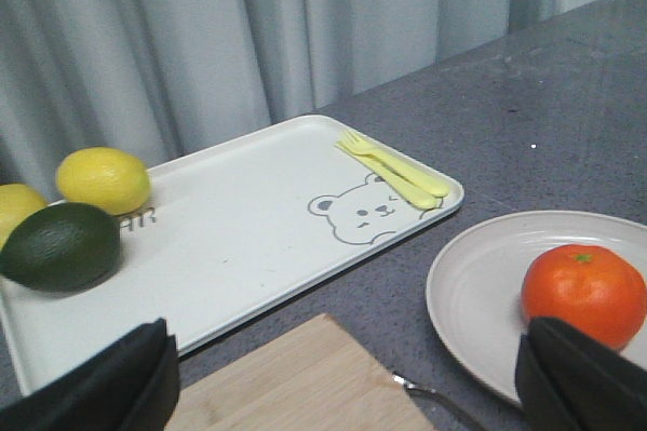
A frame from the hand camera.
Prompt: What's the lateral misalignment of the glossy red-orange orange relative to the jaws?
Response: 14.3 centimetres to the right.

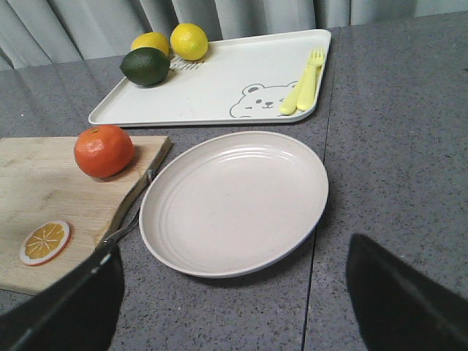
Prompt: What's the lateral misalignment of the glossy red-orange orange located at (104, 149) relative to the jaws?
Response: 15.8 centimetres to the left.

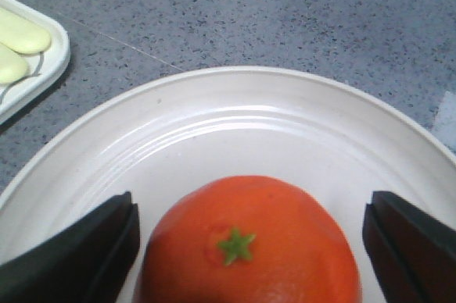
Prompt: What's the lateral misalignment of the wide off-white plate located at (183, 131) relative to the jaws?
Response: 3.2 centimetres to the left.

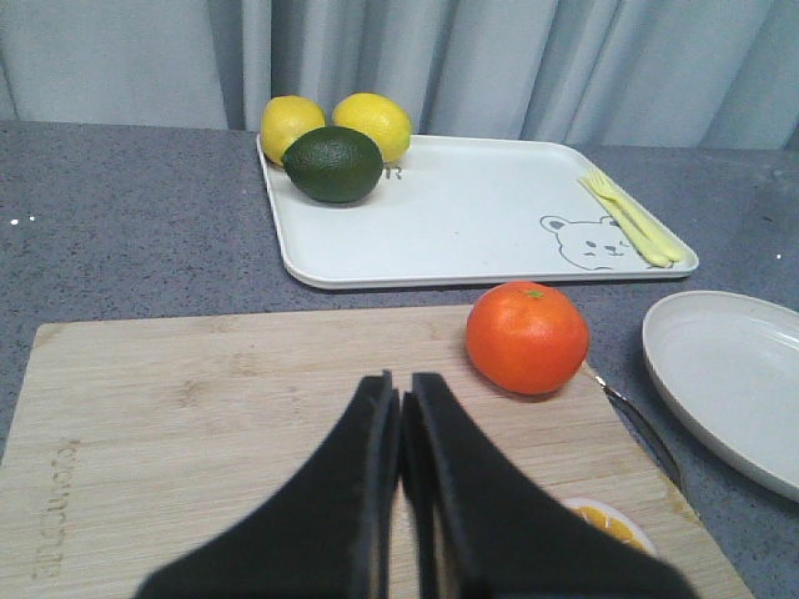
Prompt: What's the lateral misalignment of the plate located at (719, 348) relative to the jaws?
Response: 24.7 centimetres to the right.

